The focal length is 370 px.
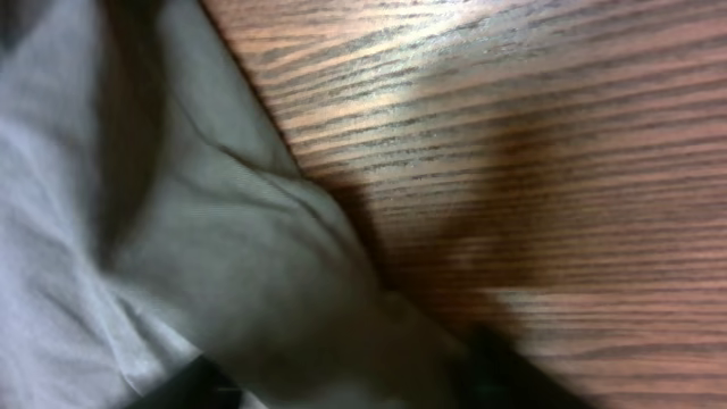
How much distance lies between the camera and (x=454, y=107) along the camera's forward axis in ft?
0.320

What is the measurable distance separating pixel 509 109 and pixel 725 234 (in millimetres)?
62

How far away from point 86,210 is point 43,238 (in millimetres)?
36

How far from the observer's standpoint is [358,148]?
4.21 inches

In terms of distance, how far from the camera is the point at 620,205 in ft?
0.311

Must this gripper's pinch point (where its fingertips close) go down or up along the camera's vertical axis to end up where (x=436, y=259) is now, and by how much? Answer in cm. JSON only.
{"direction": "up", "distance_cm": 1.8}

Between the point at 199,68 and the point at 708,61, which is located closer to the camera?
the point at 708,61

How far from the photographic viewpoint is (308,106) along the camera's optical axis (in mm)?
107

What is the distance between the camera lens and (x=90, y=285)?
14.0 cm

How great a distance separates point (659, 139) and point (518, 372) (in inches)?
2.69

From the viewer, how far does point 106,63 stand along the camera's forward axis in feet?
0.354

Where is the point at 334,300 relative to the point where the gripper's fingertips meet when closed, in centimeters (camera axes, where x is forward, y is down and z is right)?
(1.8, -0.5, -0.8)

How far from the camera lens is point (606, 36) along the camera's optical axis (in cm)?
8.5

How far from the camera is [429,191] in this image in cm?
10.6

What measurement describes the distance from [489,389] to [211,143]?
97mm

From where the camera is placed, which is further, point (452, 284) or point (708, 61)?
point (452, 284)

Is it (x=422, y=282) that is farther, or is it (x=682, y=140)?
(x=422, y=282)

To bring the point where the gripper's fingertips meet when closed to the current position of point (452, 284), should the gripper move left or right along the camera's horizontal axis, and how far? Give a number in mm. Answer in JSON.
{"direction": "right", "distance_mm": 28}

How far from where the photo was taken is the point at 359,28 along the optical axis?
9.8cm

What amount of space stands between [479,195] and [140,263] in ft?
0.365

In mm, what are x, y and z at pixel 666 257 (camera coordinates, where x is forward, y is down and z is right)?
(96, 14, 80)

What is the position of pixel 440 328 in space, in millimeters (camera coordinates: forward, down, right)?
(116, 40, 25)

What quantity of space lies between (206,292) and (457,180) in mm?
88

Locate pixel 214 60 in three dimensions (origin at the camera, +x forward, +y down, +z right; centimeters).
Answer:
(10.4, -4.0, -4.2)

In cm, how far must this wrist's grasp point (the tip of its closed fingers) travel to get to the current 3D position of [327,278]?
2.3
